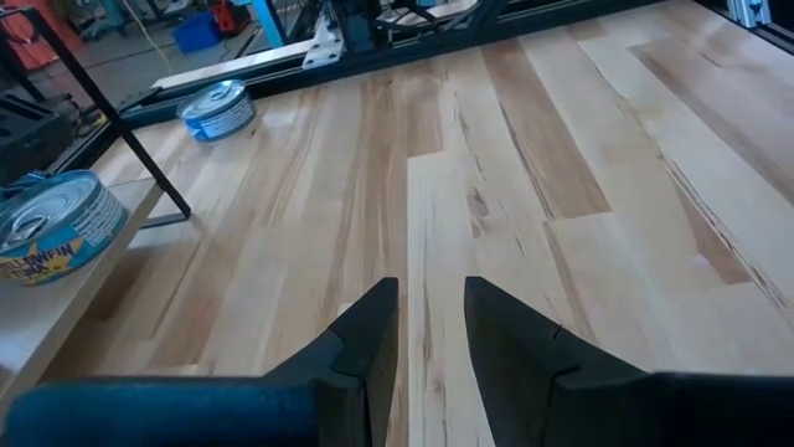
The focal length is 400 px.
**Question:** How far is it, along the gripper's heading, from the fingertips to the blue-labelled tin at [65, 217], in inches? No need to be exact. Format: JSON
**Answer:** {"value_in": 6}

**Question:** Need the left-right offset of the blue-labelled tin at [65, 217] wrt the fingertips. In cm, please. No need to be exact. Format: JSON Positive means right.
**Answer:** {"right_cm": -23}

